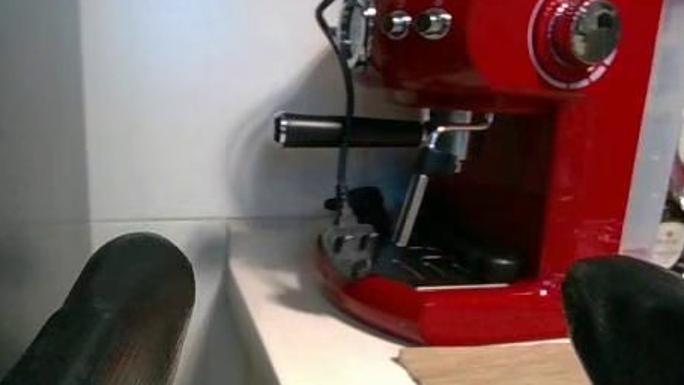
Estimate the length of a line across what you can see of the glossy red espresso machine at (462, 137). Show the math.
Actual span ≈ 26.6 cm
Edge pixels: (348, 111), (664, 183)
Span in pixels = √((664 − 348)² + (183 − 111)²) = 324 px
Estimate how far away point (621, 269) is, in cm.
9.1
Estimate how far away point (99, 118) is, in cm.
54.9
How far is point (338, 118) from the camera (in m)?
0.473
